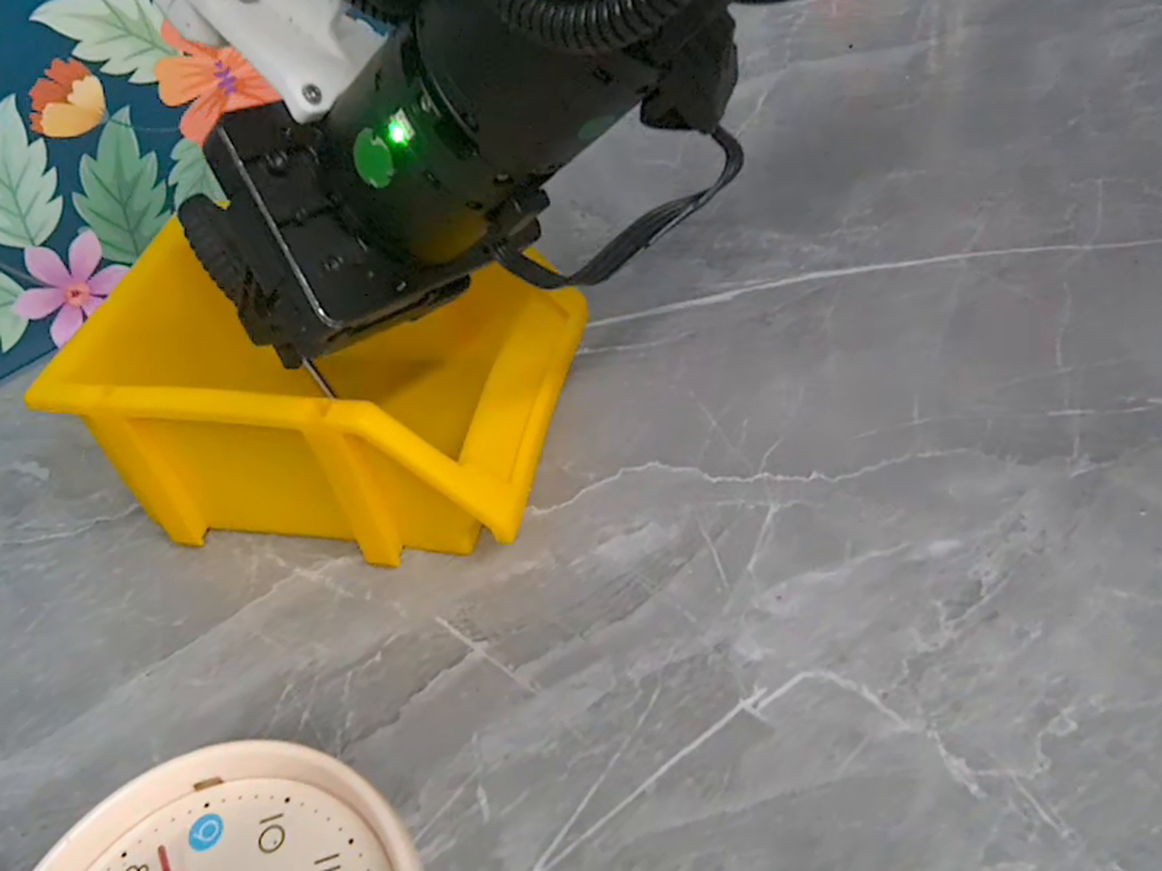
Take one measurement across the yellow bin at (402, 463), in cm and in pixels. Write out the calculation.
Real size ≈ 18.8 cm
Edges: (49, 364), (545, 437)
Size in pixels = sqrt((545 - 49)^2 + (437 - 364)^2) = 501 px
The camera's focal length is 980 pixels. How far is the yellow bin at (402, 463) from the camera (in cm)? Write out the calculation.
Depth = focal length * real size / size in pixels = 980 * 18.8 / 501 = 36.8 cm
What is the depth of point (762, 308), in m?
0.45
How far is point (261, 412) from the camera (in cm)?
33.5
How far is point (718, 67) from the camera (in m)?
0.24
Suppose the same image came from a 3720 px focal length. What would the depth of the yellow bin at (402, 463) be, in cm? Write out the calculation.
Depth = focal length * real size / size in pixels = 3720 * 18.8 / 501 = 139.6 cm
